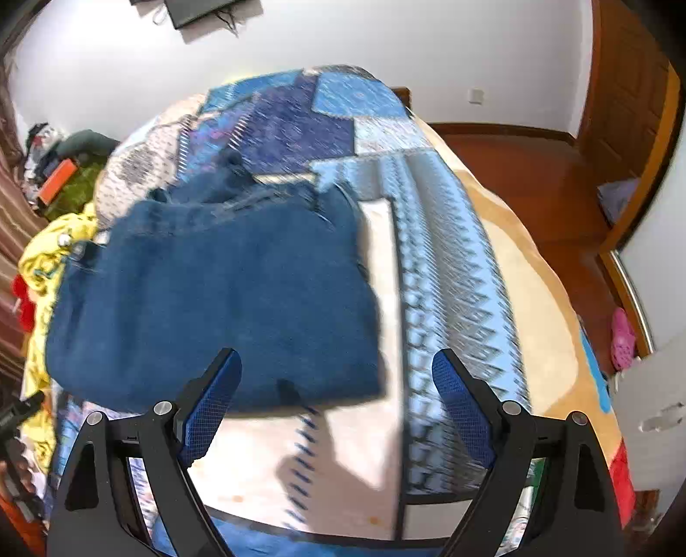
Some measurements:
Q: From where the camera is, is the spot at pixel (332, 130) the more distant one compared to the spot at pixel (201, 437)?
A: yes
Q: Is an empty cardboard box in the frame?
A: no
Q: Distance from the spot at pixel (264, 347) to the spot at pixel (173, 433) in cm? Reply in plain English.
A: It comes to 10.9 centimeters.
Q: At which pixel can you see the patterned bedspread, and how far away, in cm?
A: (451, 273), 20.1 centimeters
